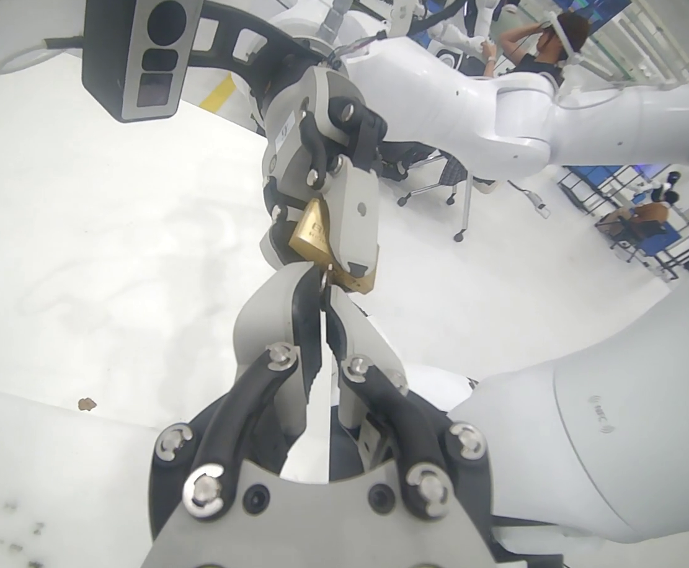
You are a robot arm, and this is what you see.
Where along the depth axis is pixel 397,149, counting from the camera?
2107mm
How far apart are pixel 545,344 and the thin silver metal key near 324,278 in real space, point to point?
2421mm
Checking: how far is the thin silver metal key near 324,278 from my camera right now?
134mm
